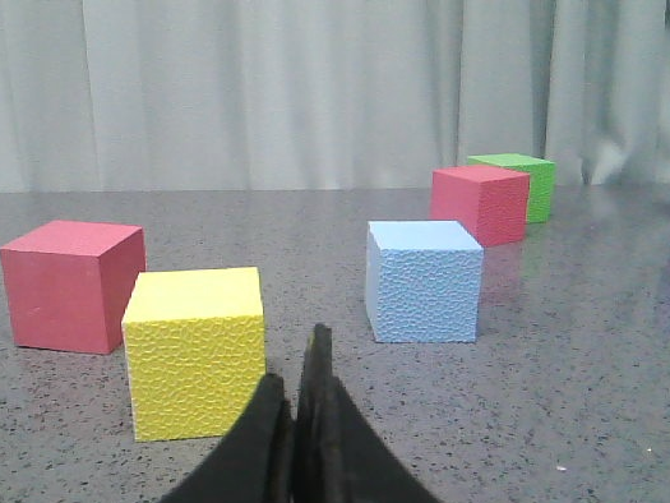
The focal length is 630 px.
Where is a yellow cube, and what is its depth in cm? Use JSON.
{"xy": [197, 351], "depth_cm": 27.1}
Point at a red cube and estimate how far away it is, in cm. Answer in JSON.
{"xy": [70, 282], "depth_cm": 35.0}
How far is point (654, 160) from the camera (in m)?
0.787
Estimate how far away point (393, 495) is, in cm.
7.3
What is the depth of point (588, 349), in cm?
36.7
